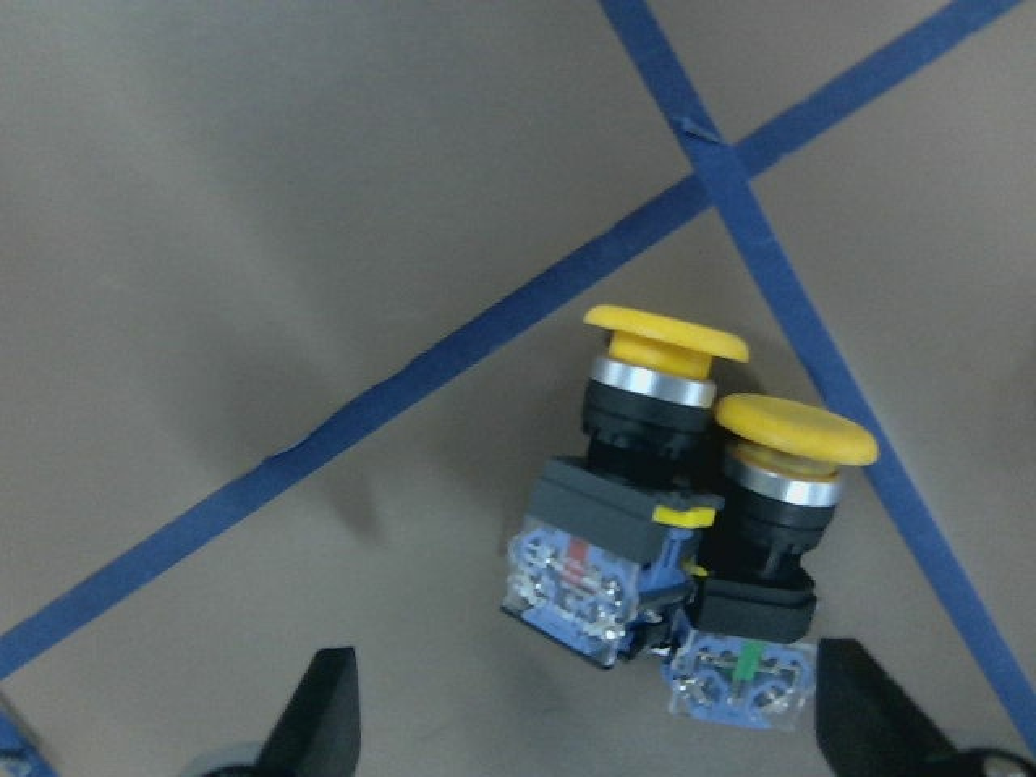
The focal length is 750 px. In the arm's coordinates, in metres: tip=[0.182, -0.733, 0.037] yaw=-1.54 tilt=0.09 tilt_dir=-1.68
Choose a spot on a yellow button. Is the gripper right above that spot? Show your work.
Yellow button: at (782, 424)
Spot straight below the gripper: (573, 638)
Gap right in the picture ≈ 0.050 m
Gap up in the picture ≈ 0.046 m
Picture right, in the arm's axes = (cos(yaw), sin(yaw)) = (cos(-1.54), sin(-1.54)) = (0.031, -1.000)
Picture up, in the arm's axes = (-sin(yaw), cos(yaw)) = (1.000, 0.031)
Move = gap right × picture right + gap up × picture up = 0.050 × (0.031, -1.000) + 0.046 × (1.000, 0.031) = (0.048, -0.049) m
New position = tip + move = (0.182, -0.733) + (0.048, -0.049) = (0.230, -0.782) m
Length of the move = √(0.048² + (-0.049)²) = 0.069 m
Lined up (within 0.02 m)? 0.069 ≥ 0.02, so no
